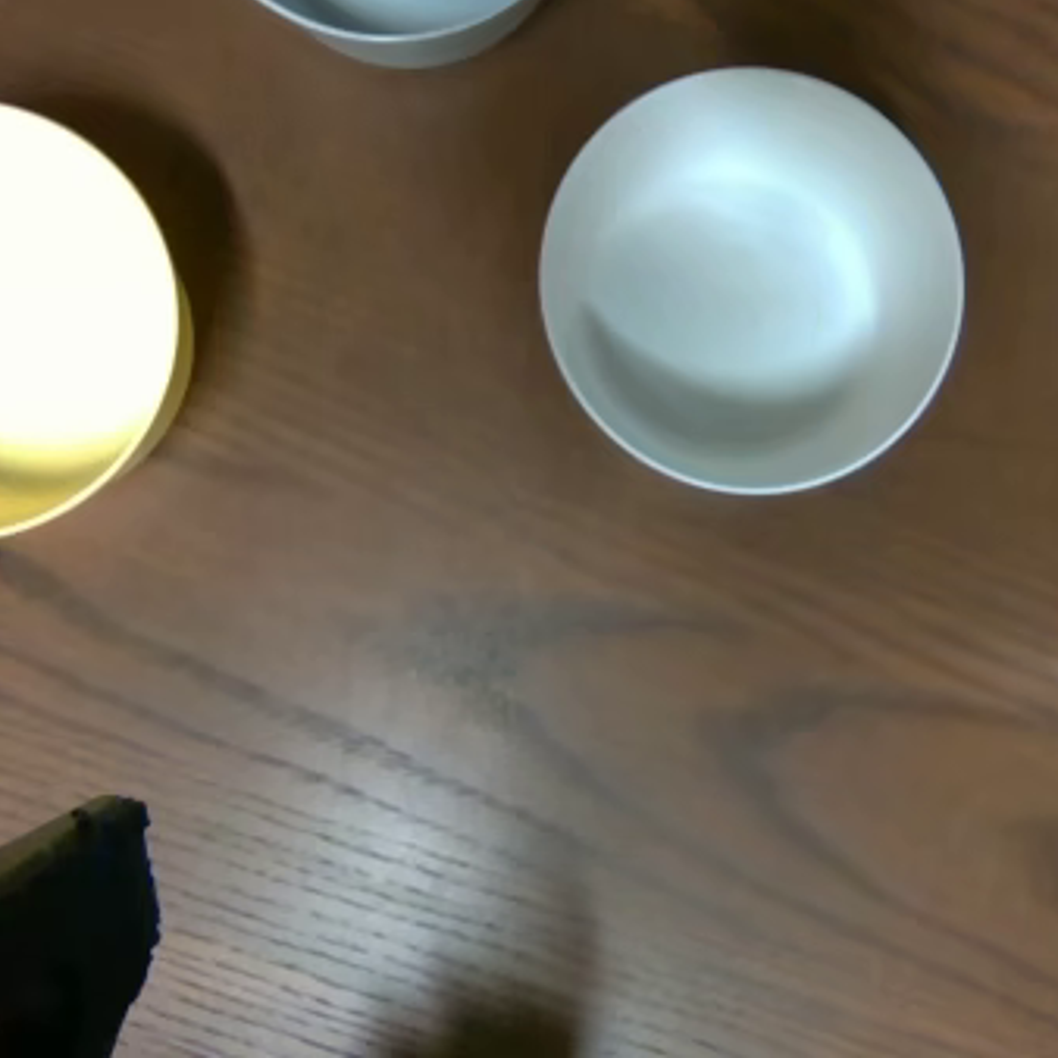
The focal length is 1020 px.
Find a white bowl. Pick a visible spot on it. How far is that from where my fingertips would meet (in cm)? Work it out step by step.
Where the fingertips would meet: pixel (611, 859), depth ~ 9.5 cm
White bowl: pixel (752, 258), depth ~ 32.7 cm
Forward = object depth - fingertip depth = 32.7 - 9.5 = 23.2 cm
Right of the fingertips ~ 4.3 cm
Down from the fingertips ~ -11.1 cm
Total distance = sqrt(forward**2 + right**2 + down**2) = sqrt(23.2**2 + 4.3**2 + (-11.1)**2) = 26.1 cm
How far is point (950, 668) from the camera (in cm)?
33.1
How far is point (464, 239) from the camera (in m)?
0.324
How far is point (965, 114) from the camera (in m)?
0.335
